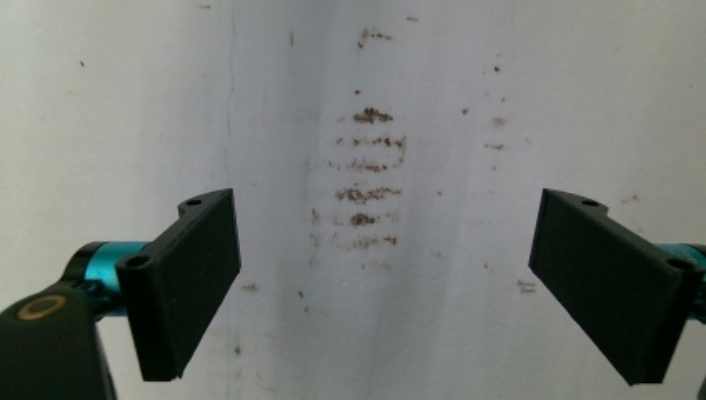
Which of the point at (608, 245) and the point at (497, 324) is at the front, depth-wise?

the point at (608, 245)

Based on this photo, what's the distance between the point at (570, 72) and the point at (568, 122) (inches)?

0.8 in

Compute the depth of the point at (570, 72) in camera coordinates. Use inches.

6.0 in

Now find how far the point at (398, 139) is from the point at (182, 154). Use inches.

3.8 in

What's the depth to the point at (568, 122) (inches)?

6.1 in

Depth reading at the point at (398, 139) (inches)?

6.2 in

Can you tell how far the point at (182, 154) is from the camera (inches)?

6.3 in

